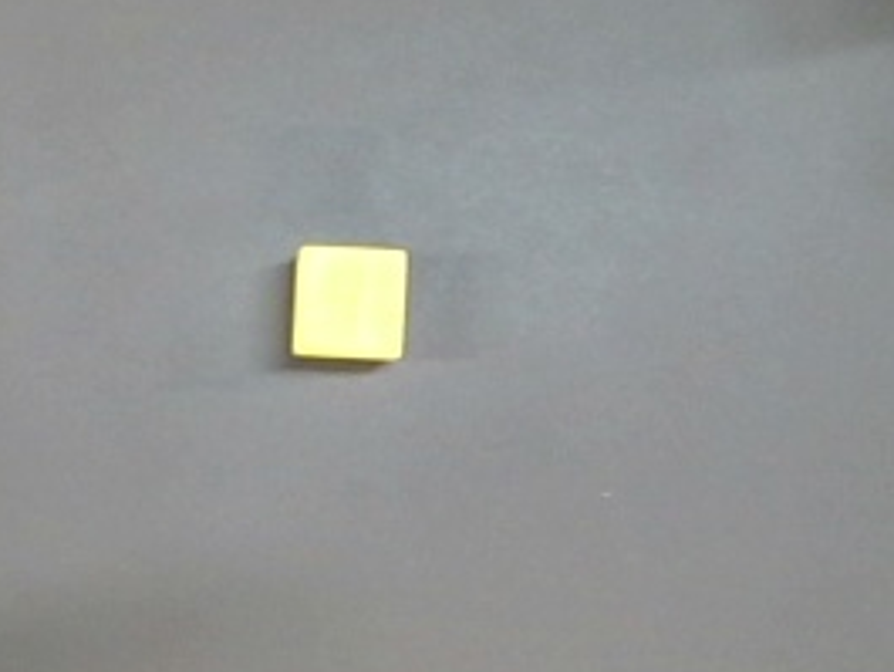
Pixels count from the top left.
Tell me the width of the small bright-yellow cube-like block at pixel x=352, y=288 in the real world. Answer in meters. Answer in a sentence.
The estimated width of the small bright-yellow cube-like block at pixel x=352, y=288 is 0.051 meters.
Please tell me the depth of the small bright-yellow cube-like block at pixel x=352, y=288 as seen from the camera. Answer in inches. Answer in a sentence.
The small bright-yellow cube-like block at pixel x=352, y=288 lies at roughly 23.6 inches from the camera.
